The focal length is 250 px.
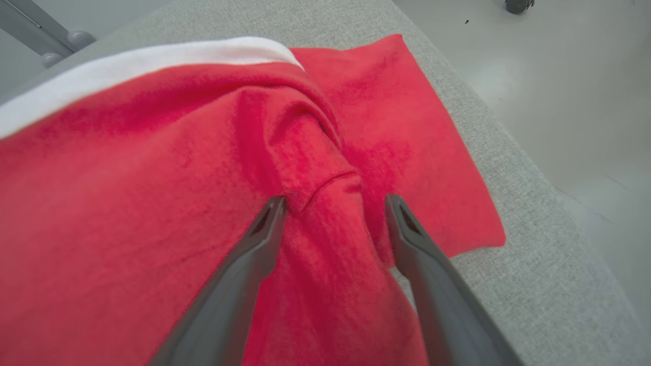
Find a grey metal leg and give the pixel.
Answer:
(45, 35)

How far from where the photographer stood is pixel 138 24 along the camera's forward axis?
0.16 m

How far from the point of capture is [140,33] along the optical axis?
158 millimetres

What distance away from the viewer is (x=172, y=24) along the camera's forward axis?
0.16 m

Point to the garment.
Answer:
(127, 167)
